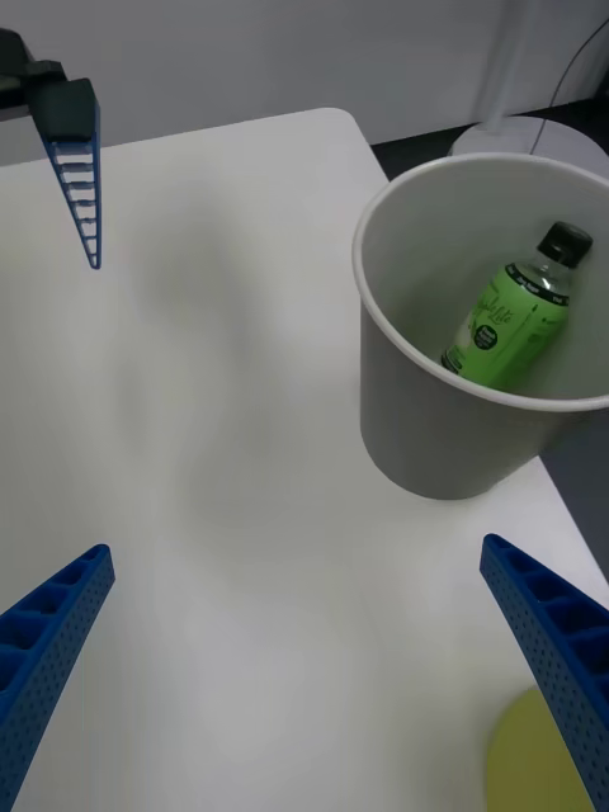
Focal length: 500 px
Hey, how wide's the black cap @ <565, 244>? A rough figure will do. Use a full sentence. The black cap @ <565, 244> is approximately 3 cm in width.
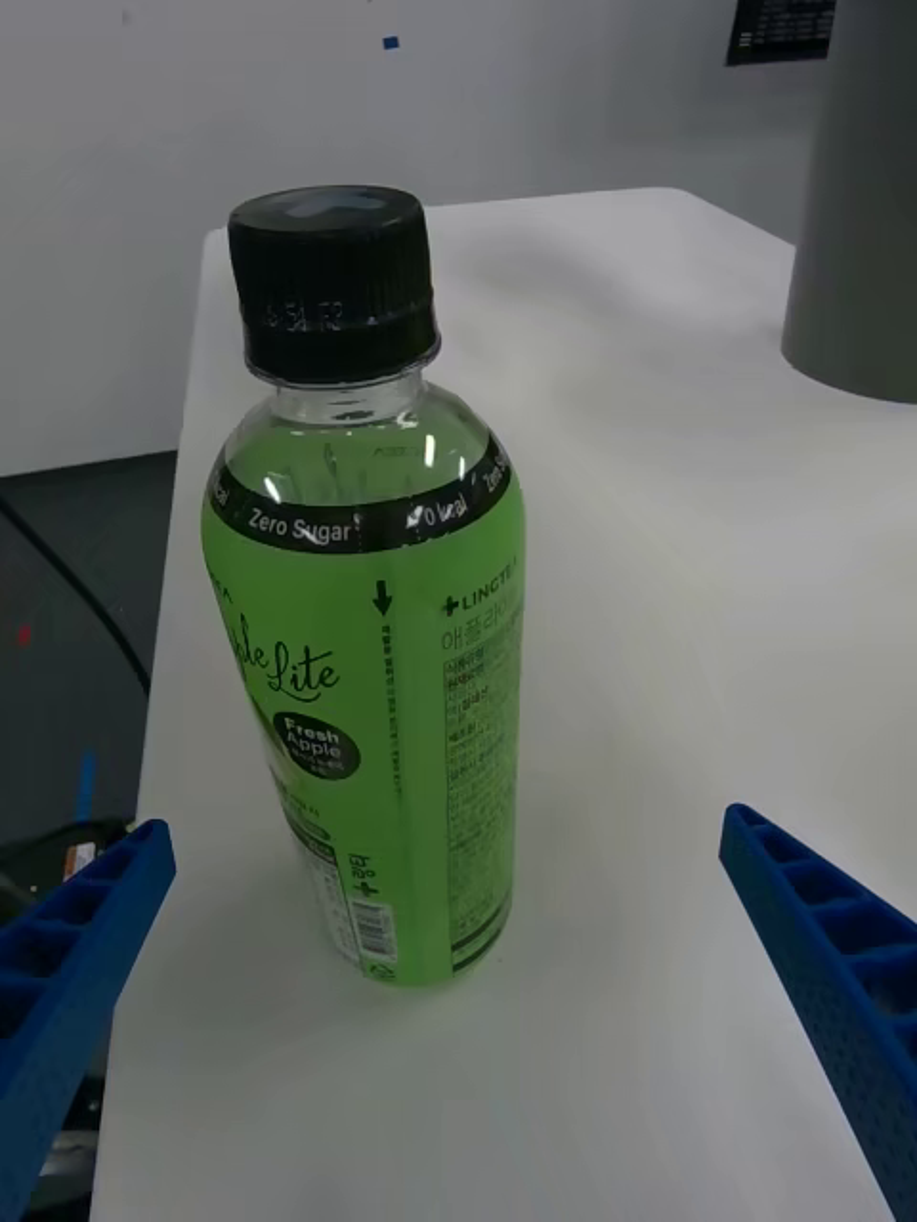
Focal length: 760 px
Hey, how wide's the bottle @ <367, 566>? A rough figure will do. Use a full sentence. The bottle @ <367, 566> is approximately 6 cm in width.
